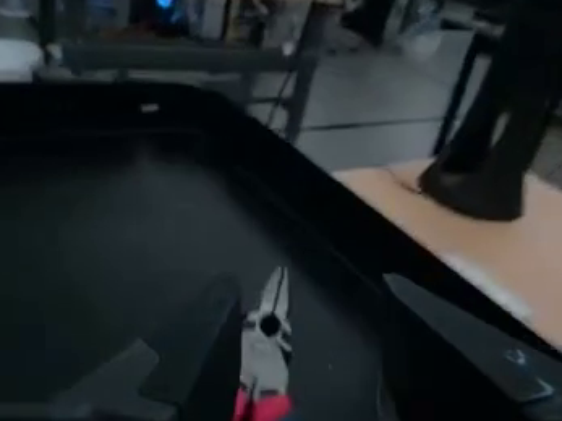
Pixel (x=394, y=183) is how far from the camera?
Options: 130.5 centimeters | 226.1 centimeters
130.5 centimeters
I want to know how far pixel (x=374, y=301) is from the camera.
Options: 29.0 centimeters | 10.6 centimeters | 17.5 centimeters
29.0 centimeters
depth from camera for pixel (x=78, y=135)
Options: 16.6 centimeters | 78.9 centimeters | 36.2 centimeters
36.2 centimeters
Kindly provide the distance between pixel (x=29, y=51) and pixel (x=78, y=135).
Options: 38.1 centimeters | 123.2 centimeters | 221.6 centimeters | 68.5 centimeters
221.6 centimeters
